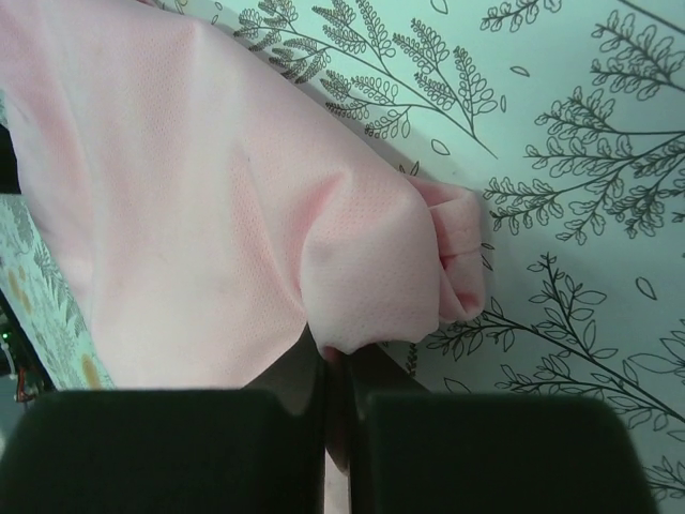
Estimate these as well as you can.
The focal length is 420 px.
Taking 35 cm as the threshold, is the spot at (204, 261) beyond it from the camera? No.
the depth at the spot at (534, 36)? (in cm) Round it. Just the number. 10
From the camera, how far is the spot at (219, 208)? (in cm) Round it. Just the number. 16
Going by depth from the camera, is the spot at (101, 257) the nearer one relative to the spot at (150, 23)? No.
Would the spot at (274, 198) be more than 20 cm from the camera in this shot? No.
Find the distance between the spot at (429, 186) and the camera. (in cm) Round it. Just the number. 12
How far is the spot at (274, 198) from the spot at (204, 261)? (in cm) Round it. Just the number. 5
